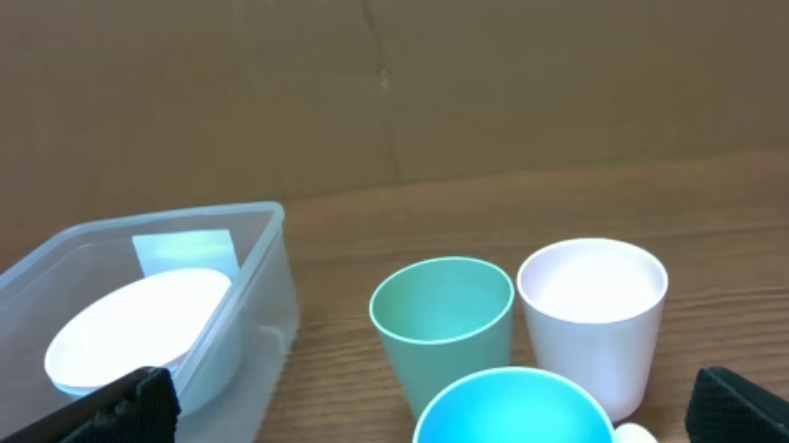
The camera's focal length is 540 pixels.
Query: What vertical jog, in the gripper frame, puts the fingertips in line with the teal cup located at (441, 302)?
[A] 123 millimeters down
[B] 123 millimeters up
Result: [A] 123 millimeters down
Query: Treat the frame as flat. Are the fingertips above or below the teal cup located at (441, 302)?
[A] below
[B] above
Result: [A] below
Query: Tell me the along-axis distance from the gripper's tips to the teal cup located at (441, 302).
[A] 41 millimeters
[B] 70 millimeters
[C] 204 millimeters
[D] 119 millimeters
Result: [C] 204 millimeters
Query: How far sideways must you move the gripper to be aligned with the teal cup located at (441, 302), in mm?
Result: 9 millimeters right
